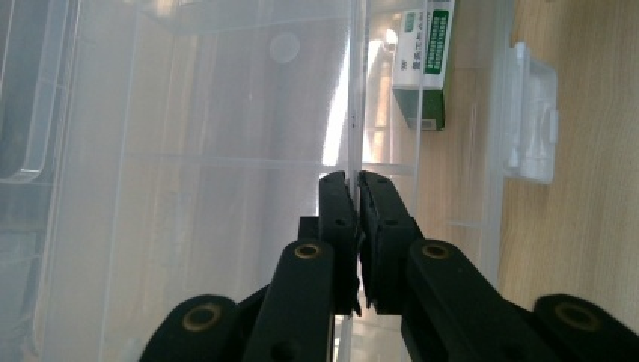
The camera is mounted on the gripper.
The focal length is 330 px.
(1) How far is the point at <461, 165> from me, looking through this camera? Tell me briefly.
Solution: It's about 25.5 cm away.
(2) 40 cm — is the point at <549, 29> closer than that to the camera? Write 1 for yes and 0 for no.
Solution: 1
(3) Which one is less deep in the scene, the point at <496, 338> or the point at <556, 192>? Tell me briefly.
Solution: That would be the point at <496, 338>.
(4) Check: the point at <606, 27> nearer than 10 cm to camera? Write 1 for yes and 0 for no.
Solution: 0
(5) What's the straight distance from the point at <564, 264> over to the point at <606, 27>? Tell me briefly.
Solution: That's roughly 17.0 cm.
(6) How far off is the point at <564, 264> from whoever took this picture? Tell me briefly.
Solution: 22.7 cm from the camera.
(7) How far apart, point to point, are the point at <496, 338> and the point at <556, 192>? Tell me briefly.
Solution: Roughly 23.0 cm in a straight line.
